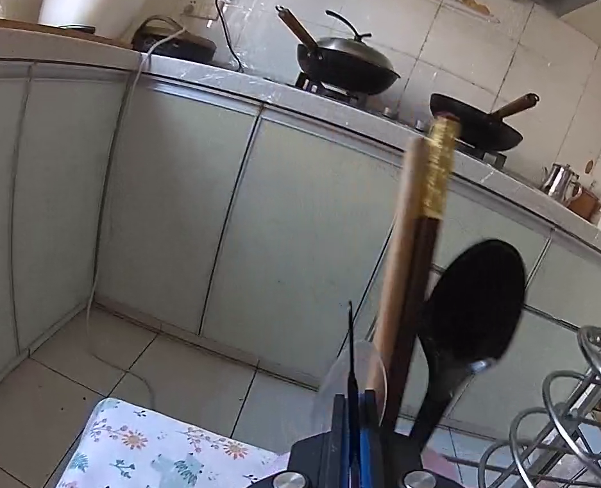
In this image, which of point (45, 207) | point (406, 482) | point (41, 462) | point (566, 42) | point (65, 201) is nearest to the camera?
point (406, 482)

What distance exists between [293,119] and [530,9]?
1.112 m

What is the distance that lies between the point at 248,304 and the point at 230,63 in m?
0.921

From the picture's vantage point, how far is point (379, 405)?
107 millimetres

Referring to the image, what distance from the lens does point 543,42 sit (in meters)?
1.177

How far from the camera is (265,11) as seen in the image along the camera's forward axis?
1312mm

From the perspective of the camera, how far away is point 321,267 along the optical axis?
0.978 meters

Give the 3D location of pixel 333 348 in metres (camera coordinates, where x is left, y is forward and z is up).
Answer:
(-0.087, 1.045, -0.283)

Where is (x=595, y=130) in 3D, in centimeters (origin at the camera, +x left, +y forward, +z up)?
(-115.2, 122.5, 51.5)

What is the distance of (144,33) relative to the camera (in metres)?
1.004

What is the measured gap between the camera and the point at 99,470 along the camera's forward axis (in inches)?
8.69

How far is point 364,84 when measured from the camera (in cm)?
109.3

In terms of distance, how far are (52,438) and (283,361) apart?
0.662 m

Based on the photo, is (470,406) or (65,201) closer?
(65,201)

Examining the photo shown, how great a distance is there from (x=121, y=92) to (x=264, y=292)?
649 mm

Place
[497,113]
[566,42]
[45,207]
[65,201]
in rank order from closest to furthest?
[45,207] → [65,201] → [497,113] → [566,42]

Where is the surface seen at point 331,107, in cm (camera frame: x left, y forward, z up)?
(-6.2, 85.7, 31.0)

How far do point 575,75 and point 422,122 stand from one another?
2.258 feet

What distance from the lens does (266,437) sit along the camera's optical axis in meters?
0.896

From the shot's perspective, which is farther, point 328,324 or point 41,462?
point 328,324

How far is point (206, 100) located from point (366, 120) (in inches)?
14.98

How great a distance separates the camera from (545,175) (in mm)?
1318

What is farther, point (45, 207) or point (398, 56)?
point (398, 56)
